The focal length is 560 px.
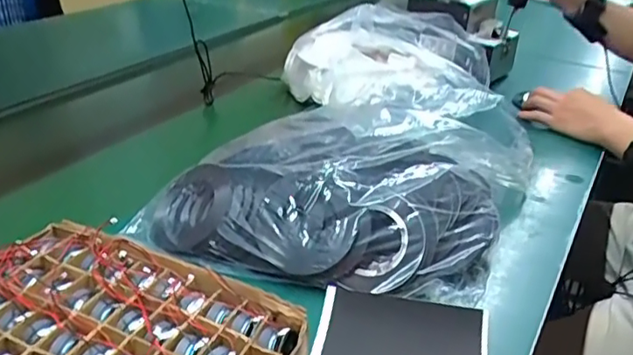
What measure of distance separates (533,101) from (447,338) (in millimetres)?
520

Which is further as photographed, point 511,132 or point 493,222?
point 511,132

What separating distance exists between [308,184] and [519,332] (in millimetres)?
251

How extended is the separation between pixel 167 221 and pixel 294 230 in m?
0.14

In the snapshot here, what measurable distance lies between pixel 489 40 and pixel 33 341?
86.1 cm

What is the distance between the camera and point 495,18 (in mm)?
1019

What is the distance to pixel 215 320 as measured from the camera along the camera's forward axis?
45.4 centimetres

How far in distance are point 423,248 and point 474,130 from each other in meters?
0.19

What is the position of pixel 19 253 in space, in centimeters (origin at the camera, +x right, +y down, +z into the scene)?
(-26.8, 6.8, 51.0)

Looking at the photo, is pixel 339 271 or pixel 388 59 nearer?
pixel 339 271

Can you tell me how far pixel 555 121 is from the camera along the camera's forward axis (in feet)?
2.94

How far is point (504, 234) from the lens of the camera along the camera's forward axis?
0.63m

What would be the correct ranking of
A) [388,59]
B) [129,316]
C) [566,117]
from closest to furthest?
[129,316], [566,117], [388,59]

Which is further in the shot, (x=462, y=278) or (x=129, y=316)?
(x=462, y=278)

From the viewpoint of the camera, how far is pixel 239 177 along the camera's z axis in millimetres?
586

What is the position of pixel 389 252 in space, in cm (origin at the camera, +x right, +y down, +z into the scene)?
(7.0, 7.1, 53.9)

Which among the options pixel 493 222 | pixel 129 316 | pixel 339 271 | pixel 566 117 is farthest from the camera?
pixel 566 117

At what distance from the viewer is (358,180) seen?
56.5 centimetres

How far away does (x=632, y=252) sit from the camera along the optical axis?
84.5cm

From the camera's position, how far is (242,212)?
56.0cm

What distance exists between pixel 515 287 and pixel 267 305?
249 mm

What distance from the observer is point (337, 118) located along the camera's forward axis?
80.5 cm

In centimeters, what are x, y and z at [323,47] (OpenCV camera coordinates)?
(1.1, -21.9, 95.1)
